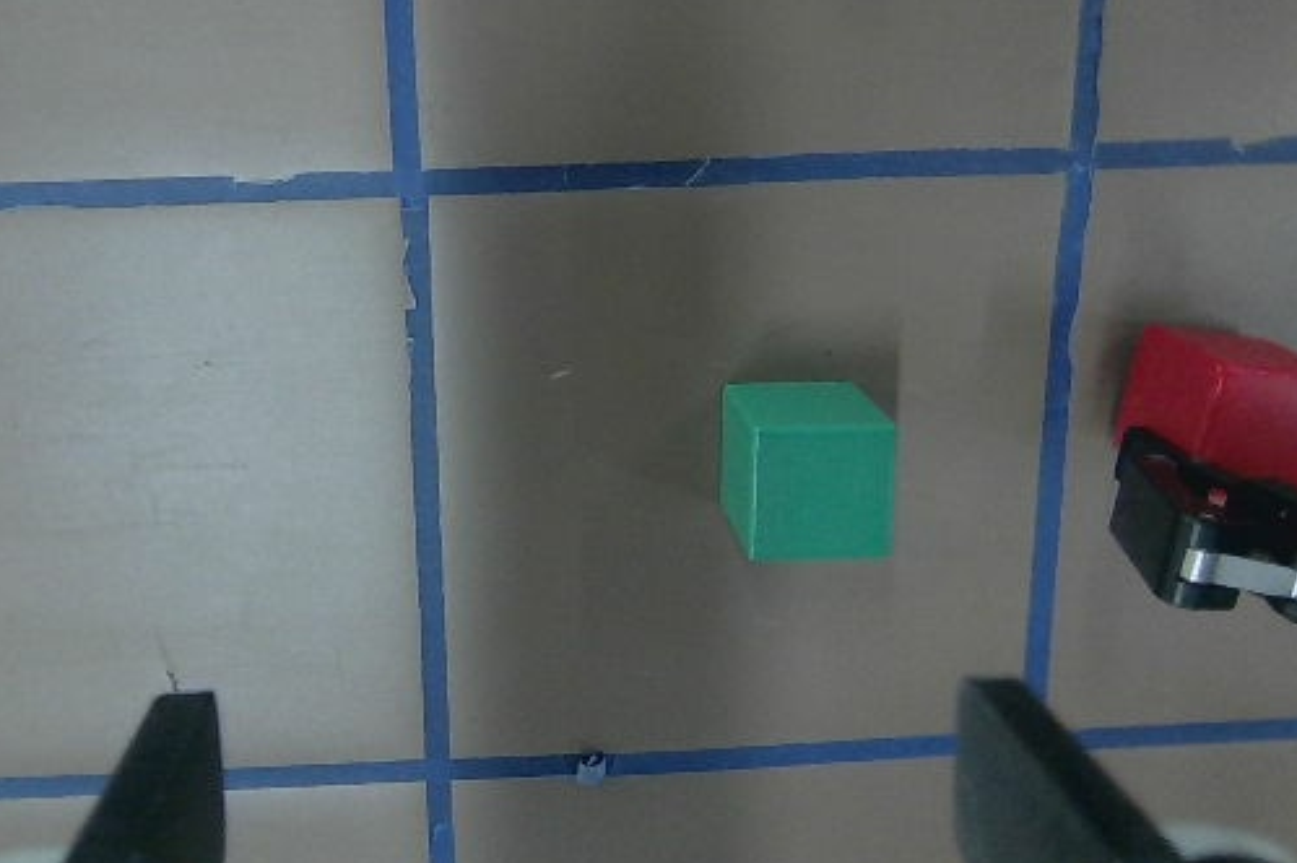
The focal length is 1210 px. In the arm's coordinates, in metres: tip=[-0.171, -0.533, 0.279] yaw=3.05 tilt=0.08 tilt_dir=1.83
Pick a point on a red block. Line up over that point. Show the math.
Red block: at (1225, 393)
Going straight down, the gripper lands at: (503, 295)
Gap right in the picture ≈ 0.237 m
Gap up in the picture ≈ -0.029 m
Picture right, in the arm's axes = (cos(yaw), sin(yaw)) = (cos(3.05), sin(3.05)) = (-0.996, 0.091)
Picture up, in the arm's axes = (-sin(yaw), cos(yaw)) = (-0.091, -0.996)
Move = gap right × picture right + gap up × picture up = 0.237 × (-0.996, 0.091) + (-0.029) × (-0.091, -0.996) = (-0.233, 0.050) m
Target = tip + move = (-0.171, -0.533) + (-0.233, 0.050) = (-0.404, -0.483) m
Distance to move = √((-0.233)² + 0.050²) = 0.238 m
Lined up before moving (within 0.02 m)? 0.238 ≥ 0.02, so no
